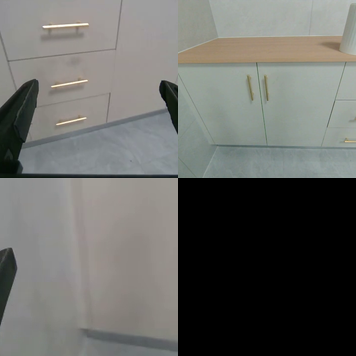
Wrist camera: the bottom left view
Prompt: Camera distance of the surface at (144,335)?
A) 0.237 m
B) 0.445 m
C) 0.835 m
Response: C

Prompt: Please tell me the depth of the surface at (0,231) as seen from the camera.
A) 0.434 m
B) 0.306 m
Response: A

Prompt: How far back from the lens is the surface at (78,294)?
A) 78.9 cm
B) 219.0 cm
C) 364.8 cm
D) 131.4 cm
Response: A

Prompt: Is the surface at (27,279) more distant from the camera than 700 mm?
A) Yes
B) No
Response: B

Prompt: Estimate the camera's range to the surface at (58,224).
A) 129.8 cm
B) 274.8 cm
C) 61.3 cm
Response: C

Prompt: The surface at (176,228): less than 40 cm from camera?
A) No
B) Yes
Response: A

